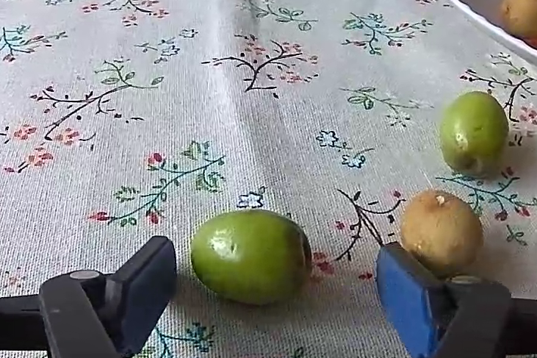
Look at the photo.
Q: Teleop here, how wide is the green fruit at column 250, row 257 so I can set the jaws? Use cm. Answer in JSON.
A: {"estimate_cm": 3.3}
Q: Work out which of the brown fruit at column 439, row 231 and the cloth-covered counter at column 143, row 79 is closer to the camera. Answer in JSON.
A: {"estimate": "brown fruit"}
